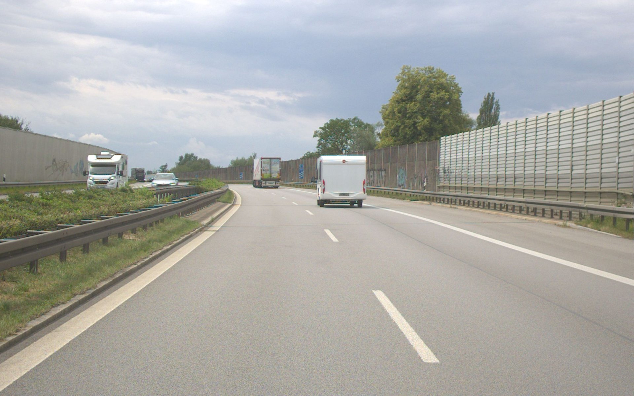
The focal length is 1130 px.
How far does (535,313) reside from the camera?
1320 cm

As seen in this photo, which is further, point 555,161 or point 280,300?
point 555,161

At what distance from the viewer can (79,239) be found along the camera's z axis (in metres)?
15.7

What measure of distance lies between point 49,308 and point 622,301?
7.31m

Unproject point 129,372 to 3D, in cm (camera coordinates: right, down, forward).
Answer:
(-147, 141, 897)

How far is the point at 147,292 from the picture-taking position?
14.9m

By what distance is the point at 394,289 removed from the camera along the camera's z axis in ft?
52.5

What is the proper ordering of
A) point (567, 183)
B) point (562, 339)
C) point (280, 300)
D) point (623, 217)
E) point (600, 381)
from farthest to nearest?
point (567, 183) → point (623, 217) → point (280, 300) → point (562, 339) → point (600, 381)

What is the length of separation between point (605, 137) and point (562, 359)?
104 ft

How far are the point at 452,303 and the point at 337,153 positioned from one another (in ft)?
138

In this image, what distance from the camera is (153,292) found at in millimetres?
15048

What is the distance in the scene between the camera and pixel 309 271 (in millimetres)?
18723

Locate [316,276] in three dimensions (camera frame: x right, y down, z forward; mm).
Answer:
(31, 1302, 17977)

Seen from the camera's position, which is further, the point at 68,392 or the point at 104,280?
the point at 104,280

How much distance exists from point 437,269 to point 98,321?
856 centimetres

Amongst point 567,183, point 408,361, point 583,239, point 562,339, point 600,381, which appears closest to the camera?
point 600,381

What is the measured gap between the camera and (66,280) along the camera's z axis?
569 inches

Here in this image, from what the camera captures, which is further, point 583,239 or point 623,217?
point 623,217

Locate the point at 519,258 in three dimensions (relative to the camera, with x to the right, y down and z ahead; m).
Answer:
(4.07, 1.27, 22.49)

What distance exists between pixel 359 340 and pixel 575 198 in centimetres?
3474

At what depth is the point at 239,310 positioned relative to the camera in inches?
519

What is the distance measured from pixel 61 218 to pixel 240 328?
19.5 feet

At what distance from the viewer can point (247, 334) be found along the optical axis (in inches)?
445
